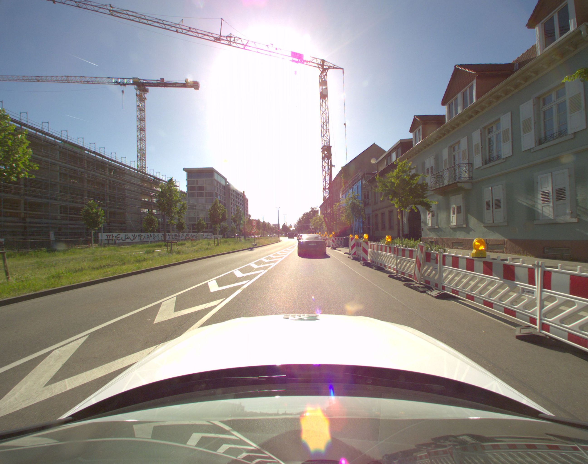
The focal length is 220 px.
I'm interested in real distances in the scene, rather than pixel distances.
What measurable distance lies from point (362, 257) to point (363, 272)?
1.86m

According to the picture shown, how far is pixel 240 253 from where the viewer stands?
17.1 m

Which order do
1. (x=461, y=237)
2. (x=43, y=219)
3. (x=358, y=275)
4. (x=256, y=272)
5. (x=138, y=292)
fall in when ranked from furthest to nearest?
(x=43, y=219) > (x=461, y=237) > (x=256, y=272) > (x=358, y=275) > (x=138, y=292)

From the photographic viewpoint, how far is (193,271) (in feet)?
29.3

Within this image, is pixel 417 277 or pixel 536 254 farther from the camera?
pixel 536 254

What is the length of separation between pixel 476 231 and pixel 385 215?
13.6m

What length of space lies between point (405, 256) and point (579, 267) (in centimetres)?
618

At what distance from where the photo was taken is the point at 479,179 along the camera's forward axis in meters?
12.9

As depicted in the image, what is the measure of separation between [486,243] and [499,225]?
1.27 meters

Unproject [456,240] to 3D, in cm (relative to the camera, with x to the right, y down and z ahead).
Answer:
(1078, 62, 1493)

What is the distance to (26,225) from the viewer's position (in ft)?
116

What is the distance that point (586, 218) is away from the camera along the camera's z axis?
831 cm

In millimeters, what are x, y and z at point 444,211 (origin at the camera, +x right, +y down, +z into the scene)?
(10761, -1432, 16140)

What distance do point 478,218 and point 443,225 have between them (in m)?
3.16

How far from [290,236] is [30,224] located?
58.0 meters

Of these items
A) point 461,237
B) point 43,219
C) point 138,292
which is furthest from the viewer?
point 43,219

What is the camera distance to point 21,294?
519cm

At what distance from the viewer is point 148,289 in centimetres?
610

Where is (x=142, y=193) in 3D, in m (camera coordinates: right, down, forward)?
(-48.48, -11.54, 68.51)

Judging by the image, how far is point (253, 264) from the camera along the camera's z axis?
430 inches

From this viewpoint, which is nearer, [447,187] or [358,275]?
[358,275]

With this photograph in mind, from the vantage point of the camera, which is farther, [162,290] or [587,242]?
[587,242]

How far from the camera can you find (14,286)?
234 inches
